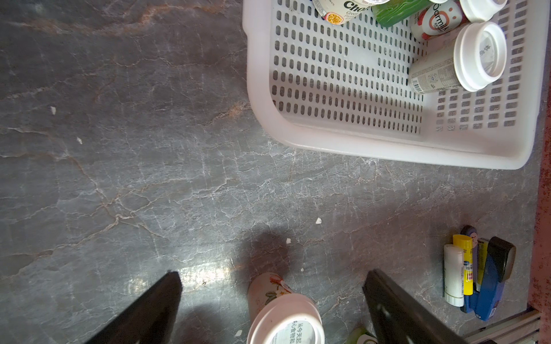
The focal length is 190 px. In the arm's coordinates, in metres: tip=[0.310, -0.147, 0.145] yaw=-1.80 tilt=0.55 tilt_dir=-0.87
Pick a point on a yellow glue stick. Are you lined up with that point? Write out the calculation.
Yellow glue stick: at (462, 240)
Spot straight below the gripper: (233, 213)
Error right in the image ≈ 0.396 m
Error up in the image ≈ -0.077 m
Image right, in the arm's axes = (cos(yaw), sin(yaw)) = (cos(-1.80), sin(-1.80)) = (-0.227, -0.974)
Image up, in the arm's axes = (-sin(yaw), cos(yaw)) = (0.974, -0.227)
Move = error right × image right + error up × image up = 0.396 × (-0.227, -0.974) + (-0.077) × (0.974, -0.227) = (-0.165, -0.368) m
Target = tip + move = (0.310, -0.147) + (-0.165, -0.368) = (0.145, -0.515) m
Distance to move = √((-0.165)² + (-0.368)²) = 0.403 m
Lined up (within 0.02 m)? 0.403 ≥ 0.02, so no
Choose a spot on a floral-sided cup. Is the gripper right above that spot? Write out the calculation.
Floral-sided cup: at (268, 287)
Spot straight below the gripper: (233, 213)
Error right in the image ≈ 0.033 m
Error up in the image ≈ -0.071 m
Image right, in the arm's axes = (cos(yaw), sin(yaw)) = (cos(-1.80), sin(-1.80)) = (-0.227, -0.974)
Image up, in the arm's axes = (-sin(yaw), cos(yaw)) = (0.974, -0.227)
Move = error right × image right + error up × image up = 0.033 × (-0.227, -0.974) + (-0.071) × (0.974, -0.227) = (-0.077, -0.016) m
Target = tip + move = (0.310, -0.147) + (-0.077, -0.016) = (0.233, -0.163) m
Distance to move = √((-0.077)² + (-0.016)²) = 0.079 m
Lined up (within 0.02 m)? 0.079 ≥ 0.02, so no
